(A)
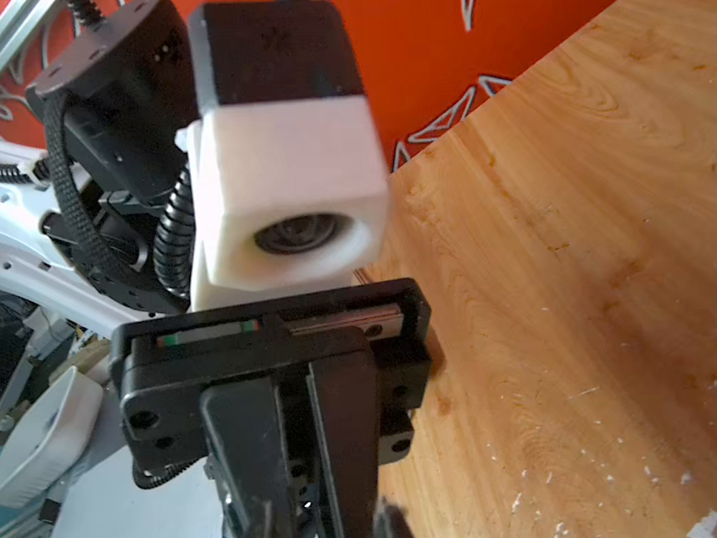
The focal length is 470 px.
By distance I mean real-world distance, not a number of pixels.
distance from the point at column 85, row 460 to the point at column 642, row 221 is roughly 802 millimeters
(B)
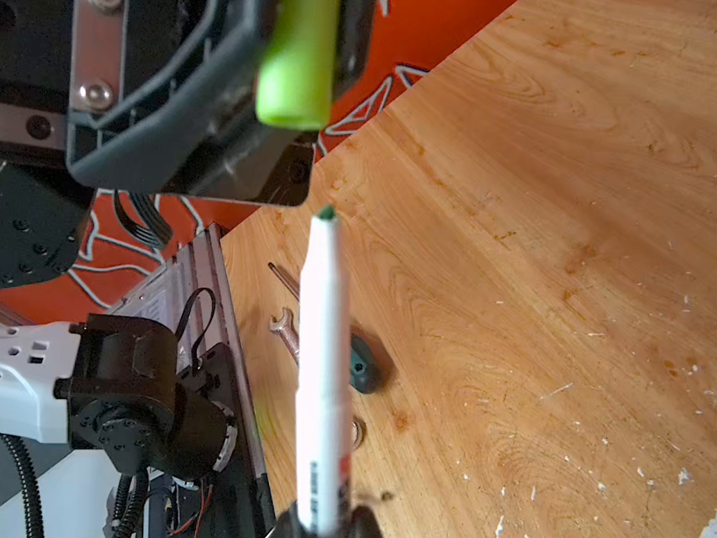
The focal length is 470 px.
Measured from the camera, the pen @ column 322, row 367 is 78 millimeters away.
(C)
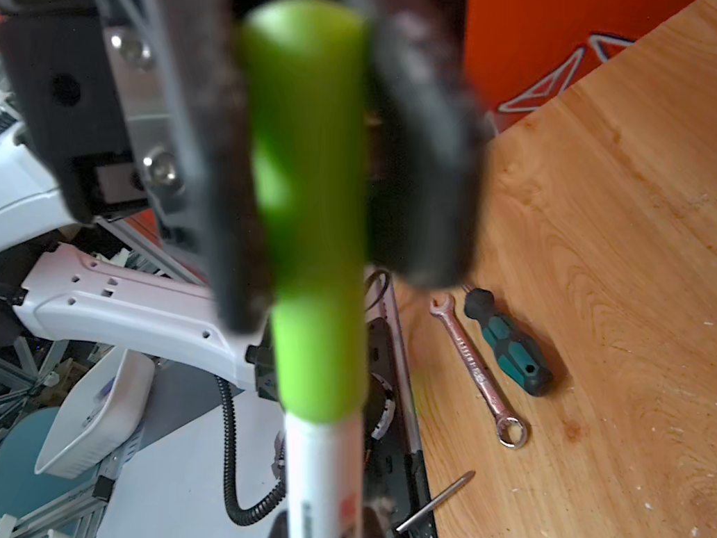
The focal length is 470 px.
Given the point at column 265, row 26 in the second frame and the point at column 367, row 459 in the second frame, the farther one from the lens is the point at column 367, row 459 in the second frame.
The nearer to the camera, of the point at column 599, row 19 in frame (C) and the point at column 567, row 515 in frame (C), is the point at column 567, row 515 in frame (C).
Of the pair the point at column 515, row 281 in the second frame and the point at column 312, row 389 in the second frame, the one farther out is the point at column 515, row 281 in the second frame.
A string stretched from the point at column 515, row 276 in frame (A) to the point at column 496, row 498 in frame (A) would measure 178 millimeters.
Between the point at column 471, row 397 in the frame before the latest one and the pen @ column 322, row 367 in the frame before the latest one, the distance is 272 millimeters.
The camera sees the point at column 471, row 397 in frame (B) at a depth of 328 millimeters.
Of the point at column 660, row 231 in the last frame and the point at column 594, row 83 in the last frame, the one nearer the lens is the point at column 660, row 231 in the last frame.
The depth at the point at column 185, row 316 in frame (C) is 343 millimeters.
